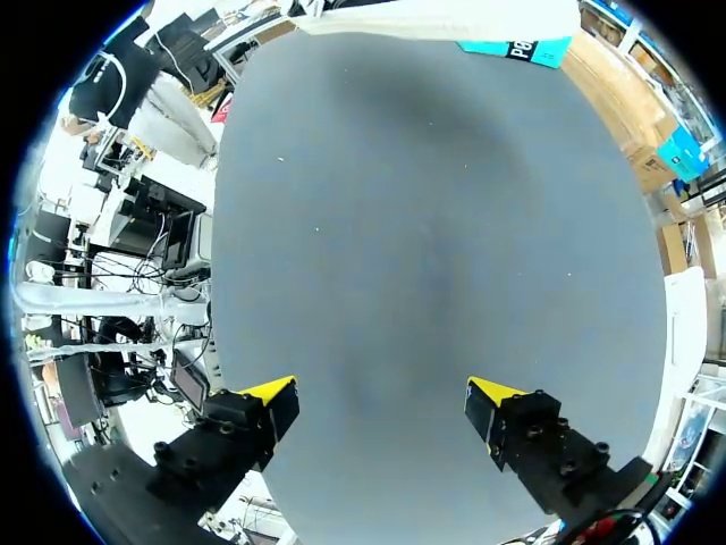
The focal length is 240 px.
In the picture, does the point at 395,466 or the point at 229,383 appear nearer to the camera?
the point at 395,466

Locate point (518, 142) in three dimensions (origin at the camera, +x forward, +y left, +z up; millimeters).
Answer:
(223, -180, 187)

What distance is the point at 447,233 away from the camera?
0.23 meters

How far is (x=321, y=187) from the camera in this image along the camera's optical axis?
0.807ft

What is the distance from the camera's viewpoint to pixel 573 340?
201mm

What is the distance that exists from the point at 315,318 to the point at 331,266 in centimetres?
5.6

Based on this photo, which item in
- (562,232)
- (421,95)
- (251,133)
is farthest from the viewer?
(251,133)

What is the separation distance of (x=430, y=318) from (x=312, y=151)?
0.24m

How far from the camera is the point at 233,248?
0.841 ft

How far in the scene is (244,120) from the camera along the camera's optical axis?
0.28 metres

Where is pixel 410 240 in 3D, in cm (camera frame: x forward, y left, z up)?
(23.0, -3.2, 4.8)

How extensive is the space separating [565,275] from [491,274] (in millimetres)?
98

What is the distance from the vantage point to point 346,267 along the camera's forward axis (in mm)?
236

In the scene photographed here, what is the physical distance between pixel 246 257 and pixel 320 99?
0.821ft

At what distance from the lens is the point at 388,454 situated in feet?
0.71

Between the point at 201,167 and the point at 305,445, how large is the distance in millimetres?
1869

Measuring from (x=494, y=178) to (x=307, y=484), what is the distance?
438mm

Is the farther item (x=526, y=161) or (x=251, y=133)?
(x=251, y=133)

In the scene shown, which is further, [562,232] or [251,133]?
[251,133]

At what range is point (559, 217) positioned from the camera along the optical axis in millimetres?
211

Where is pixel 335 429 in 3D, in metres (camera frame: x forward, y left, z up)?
(0.226, 0.047, -0.154)

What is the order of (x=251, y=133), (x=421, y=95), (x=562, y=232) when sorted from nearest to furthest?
(x=562, y=232), (x=421, y=95), (x=251, y=133)

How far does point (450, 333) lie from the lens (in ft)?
0.72
